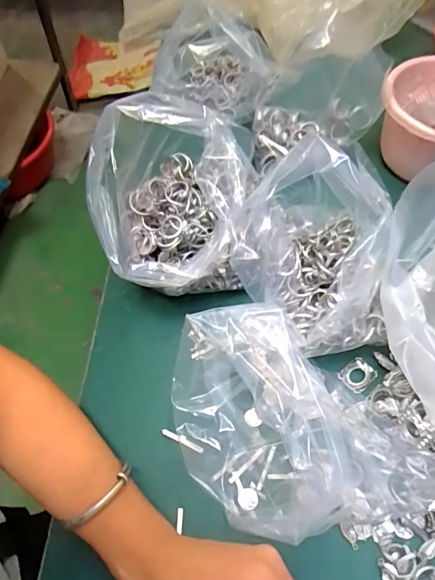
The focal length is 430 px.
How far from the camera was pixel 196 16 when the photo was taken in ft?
1.750

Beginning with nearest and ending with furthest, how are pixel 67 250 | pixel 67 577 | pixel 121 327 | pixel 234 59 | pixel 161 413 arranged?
pixel 67 577 → pixel 161 413 → pixel 121 327 → pixel 234 59 → pixel 67 250

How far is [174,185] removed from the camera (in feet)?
1.357

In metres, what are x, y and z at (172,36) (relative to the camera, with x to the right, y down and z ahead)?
(-0.059, -0.319, 0.562)

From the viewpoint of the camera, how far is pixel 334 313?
1.168 feet

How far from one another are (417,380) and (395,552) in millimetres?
129

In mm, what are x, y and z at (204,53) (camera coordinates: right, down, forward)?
(-19, -301, 573)

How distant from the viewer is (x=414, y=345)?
1.000 ft

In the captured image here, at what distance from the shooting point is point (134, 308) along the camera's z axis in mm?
421

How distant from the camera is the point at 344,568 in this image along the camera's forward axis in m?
0.309

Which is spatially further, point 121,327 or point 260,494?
point 121,327

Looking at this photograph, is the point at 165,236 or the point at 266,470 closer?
the point at 266,470

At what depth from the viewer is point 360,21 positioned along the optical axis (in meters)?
0.649

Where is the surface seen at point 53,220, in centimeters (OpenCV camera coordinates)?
(-52.5, -22.0, 136.1)

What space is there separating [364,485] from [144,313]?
242 mm

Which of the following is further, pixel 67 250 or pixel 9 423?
pixel 67 250

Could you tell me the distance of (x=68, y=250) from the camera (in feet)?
4.391

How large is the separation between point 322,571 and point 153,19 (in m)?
0.704

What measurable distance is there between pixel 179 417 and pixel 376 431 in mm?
161

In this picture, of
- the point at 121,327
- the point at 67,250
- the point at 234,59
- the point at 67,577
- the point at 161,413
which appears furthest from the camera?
the point at 67,250

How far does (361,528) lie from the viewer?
0.322m

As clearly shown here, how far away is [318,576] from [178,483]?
12.0cm

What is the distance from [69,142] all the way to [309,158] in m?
1.366
